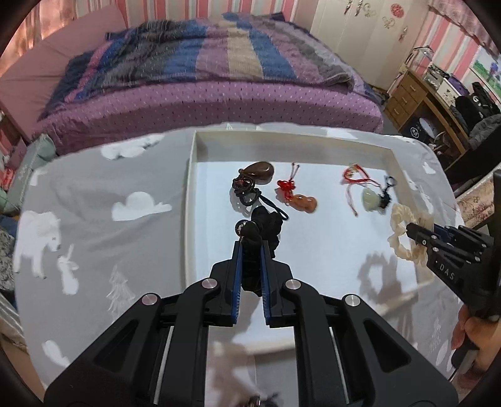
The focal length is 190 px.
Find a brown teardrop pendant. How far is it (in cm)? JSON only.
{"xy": [261, 170], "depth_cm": 23.2}
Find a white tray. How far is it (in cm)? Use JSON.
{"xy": [338, 252], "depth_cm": 20.9}
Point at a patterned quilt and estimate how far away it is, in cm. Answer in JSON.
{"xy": [240, 47], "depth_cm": 89.3}
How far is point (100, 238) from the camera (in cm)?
17.6
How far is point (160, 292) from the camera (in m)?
0.165
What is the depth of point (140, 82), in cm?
70.1
